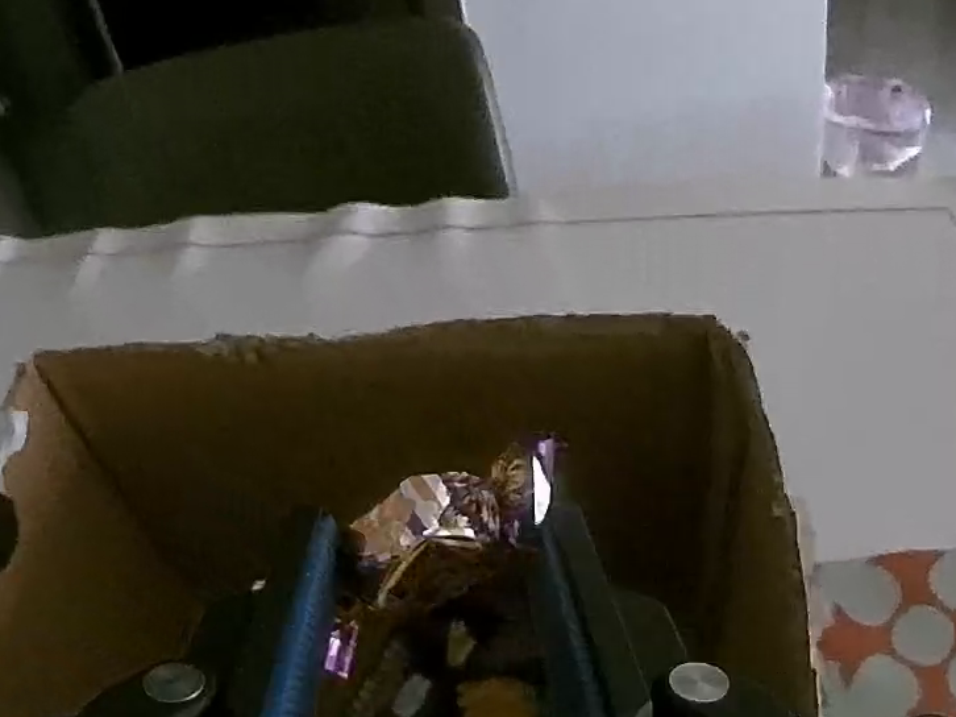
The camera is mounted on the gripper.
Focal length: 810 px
**Question:** Width of the slipping foil candy at (439, 534) please. Answer in a sentence.
**Answer:** I'd put it at 0.7 inches.

**Question:** What's the z-distance of the slipping foil candy at (439, 534) from the camera? Answer in a sentence.
**Answer:** The depth is 4.5 inches.

**Question:** Longest side of the slipping foil candy at (439, 534) — how long? Tell me briefly.
**Answer:** Estimated 1.1 inches.

**Question:** How far is the box at (154, 481) from me, looking through this camera? Answer in a sentence.
**Answer:** That's 11.5 inches.

